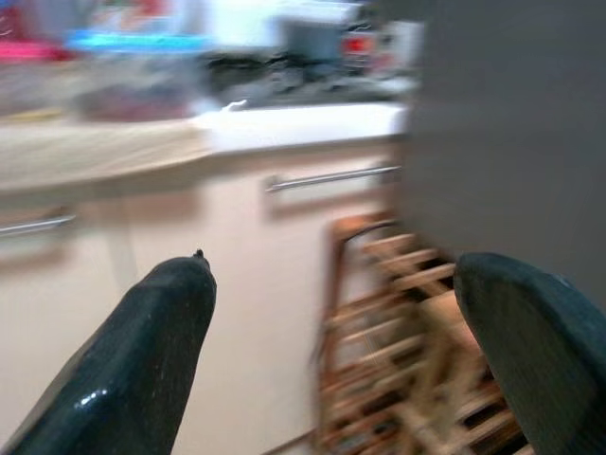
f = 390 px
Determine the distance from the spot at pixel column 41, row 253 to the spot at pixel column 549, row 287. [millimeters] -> They're about 477 mm apart.
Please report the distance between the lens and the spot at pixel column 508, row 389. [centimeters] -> Approximately 7.8 cm.
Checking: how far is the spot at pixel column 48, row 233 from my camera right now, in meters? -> 0.408 m from the camera.
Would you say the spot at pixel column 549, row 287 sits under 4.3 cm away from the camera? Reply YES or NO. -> NO
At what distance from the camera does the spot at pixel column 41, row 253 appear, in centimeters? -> I'd say 41.4 cm.
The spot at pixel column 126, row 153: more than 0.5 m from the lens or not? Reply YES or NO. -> NO
